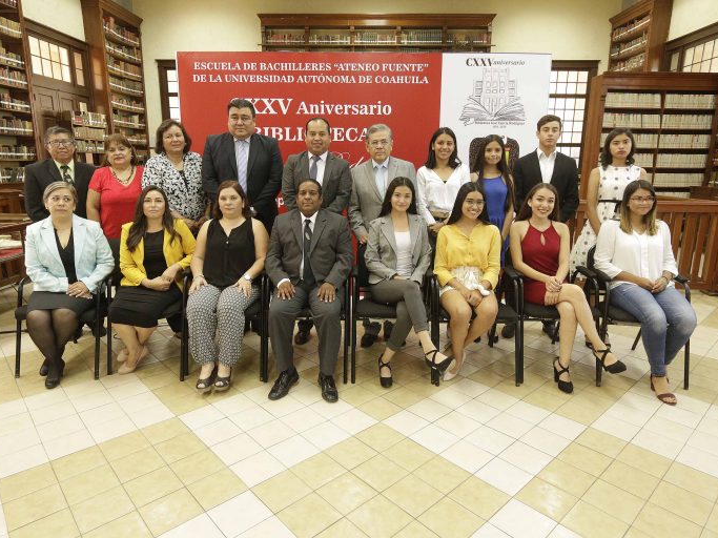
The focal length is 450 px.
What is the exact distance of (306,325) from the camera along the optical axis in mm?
3606

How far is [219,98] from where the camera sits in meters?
4.26

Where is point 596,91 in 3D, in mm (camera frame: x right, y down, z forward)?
(3989, -2971, 7387)

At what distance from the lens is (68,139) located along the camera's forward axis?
3423 millimetres

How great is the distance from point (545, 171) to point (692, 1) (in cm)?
673

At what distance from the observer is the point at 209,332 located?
9.25ft

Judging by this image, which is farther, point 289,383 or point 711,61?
point 711,61

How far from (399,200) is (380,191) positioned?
39 centimetres

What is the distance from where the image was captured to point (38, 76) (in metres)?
7.38

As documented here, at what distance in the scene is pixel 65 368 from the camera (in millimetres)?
3103

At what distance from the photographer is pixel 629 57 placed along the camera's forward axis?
28.2 feet

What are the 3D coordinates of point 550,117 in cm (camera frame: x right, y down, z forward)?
(141, -112, 325)

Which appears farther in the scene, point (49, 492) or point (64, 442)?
point (64, 442)

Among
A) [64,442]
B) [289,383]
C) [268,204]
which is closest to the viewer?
[64,442]

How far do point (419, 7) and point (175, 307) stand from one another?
8.39 m

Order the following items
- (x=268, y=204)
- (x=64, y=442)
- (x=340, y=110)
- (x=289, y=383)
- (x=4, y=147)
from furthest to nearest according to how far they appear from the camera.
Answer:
(x=4, y=147)
(x=340, y=110)
(x=268, y=204)
(x=289, y=383)
(x=64, y=442)

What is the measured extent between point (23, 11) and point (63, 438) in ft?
25.2

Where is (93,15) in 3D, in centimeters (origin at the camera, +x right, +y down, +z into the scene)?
(-486, -465, 835)

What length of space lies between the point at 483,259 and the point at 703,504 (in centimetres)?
166

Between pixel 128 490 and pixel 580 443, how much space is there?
2.12 meters

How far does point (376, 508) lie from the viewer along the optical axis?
182cm

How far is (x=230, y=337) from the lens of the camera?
9.12 feet

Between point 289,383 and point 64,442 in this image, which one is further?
point 289,383
